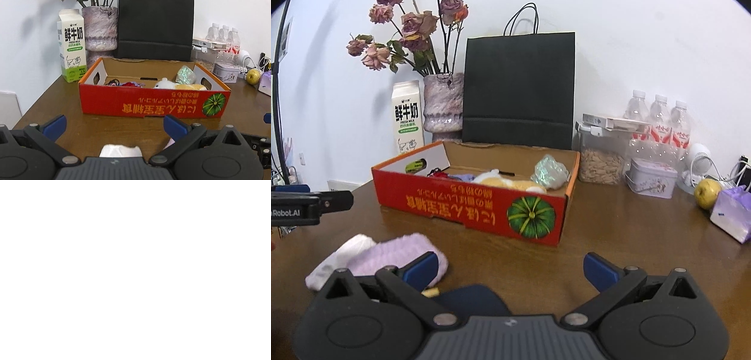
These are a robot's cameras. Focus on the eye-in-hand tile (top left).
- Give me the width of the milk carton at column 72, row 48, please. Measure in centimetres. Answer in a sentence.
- The milk carton at column 72, row 48 has a width of 8.2 cm.
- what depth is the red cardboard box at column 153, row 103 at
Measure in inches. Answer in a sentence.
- In this image, the depth of the red cardboard box at column 153, row 103 is roughly 11.3 in.
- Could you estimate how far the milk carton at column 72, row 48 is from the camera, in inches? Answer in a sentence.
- From the lens, the milk carton at column 72, row 48 is about 17.6 in away.
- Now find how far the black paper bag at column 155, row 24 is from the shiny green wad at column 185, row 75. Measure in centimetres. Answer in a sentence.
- In the real scene, the shiny green wad at column 185, row 75 and the black paper bag at column 155, row 24 are separated by 18.9 cm, point to point.
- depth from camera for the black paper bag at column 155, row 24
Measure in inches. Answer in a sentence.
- Measured from the camera, the black paper bag at column 155, row 24 is 18.2 in away.
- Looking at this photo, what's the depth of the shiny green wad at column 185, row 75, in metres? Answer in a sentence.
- The distance between the lens and the shiny green wad at column 185, row 75 is 0.427 m.
